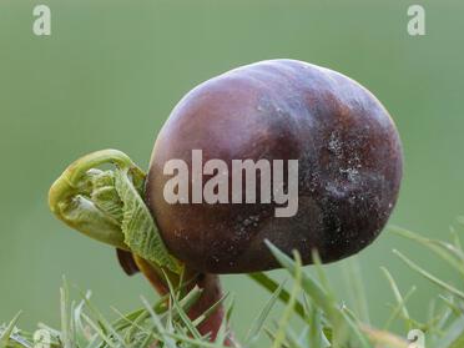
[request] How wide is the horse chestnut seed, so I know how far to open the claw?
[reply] About 1.3 inches.
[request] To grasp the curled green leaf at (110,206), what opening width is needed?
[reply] I'd estimate 0.5 inches.
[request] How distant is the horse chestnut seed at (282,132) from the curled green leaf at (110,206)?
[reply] Roughly 1.1 inches in a straight line.
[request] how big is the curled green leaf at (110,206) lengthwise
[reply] It comes to about 0.8 inches.
